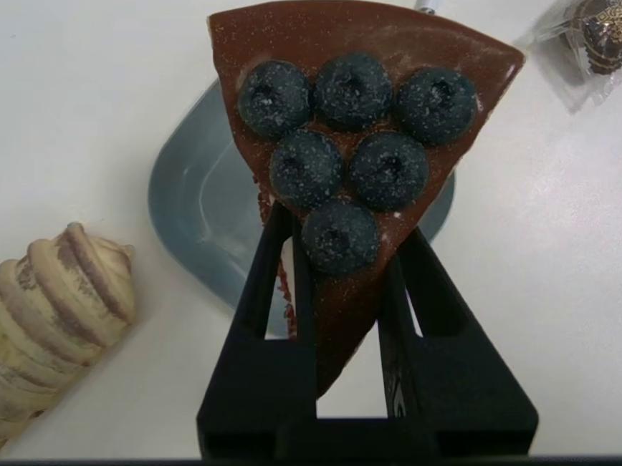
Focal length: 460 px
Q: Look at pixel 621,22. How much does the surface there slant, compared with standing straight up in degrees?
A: 73 deg.
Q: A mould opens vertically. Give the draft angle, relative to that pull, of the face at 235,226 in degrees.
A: 87 deg.
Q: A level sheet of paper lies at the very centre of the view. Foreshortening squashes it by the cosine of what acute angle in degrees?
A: 2 deg.
